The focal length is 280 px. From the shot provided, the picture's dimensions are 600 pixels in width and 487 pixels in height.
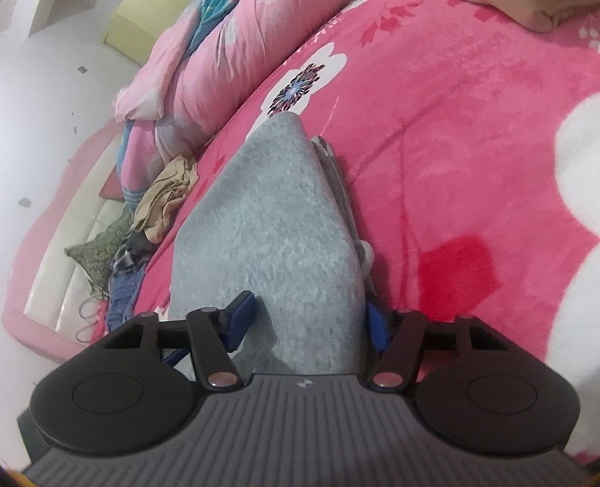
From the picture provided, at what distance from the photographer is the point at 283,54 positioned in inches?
23.79

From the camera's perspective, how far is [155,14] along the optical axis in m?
1.497

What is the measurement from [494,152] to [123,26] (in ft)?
8.935

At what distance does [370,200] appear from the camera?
8.32 inches

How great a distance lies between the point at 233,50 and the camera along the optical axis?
0.579 metres

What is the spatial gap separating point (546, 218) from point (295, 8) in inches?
27.04

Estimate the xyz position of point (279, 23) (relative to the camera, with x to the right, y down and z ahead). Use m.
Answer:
(-0.062, -0.497, 0.541)

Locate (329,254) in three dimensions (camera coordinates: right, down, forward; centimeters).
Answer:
(1.2, 1.2, 14.0)

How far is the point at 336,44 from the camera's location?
45.9cm

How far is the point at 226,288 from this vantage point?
0.613ft

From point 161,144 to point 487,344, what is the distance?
869 millimetres

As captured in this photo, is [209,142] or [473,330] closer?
[473,330]

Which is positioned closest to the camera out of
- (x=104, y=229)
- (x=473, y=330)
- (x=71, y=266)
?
(x=473, y=330)

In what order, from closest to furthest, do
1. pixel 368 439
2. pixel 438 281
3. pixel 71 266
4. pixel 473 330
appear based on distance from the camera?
pixel 368 439
pixel 473 330
pixel 438 281
pixel 71 266

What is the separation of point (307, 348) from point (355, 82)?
1.094ft

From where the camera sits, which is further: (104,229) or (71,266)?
(104,229)

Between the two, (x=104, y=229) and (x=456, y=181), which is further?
(x=104, y=229)

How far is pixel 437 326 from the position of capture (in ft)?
0.272

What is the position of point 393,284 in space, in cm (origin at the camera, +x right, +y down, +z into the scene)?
(5.4, 3.3, 16.4)

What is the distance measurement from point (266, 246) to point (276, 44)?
24.44 inches

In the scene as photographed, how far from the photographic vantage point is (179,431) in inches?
1.55

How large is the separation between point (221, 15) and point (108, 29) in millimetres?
2086

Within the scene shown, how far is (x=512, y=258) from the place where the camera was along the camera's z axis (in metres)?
0.116
